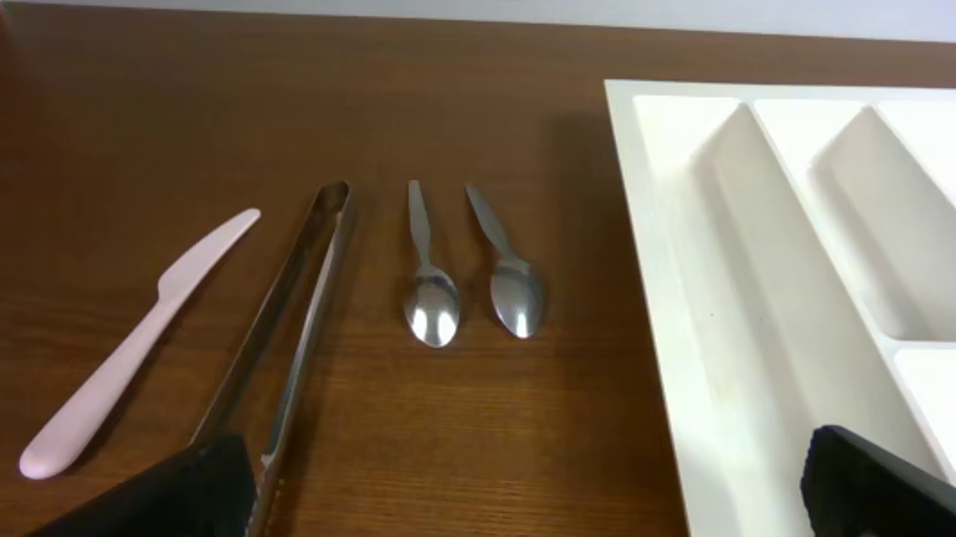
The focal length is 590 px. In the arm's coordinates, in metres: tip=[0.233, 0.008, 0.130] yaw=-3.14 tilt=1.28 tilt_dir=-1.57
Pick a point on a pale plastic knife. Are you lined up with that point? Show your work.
Pale plastic knife: pixel (137, 343)
Spot straight below the gripper: below the image
Gap right in the image ≈ -0.186 m
Gap up in the image ≈ 0.126 m
Image right, in the arm's axes = (cos(yaw), sin(yaw)) = (cos(-3.14), sin(-3.14)) = (-1.000, -0.002)
Image up, in the arm's axes = (-sin(yaw), cos(yaw)) = (0.002, -1.000)
Move = gap right * image right + gap up * image up = -0.186 * (-1.000, -0.002) + 0.126 * (0.002, -1.000) = (0.186, -0.126) m
New position = tip + move = (0.233, 0.008) + (0.186, -0.126) = (0.419, -0.118) m
Distance to move = sqrt(0.186^2 + (-0.126)^2) = 0.225 m
Lined up (within 0.02 m)? 0.225 >= 0.02, so no
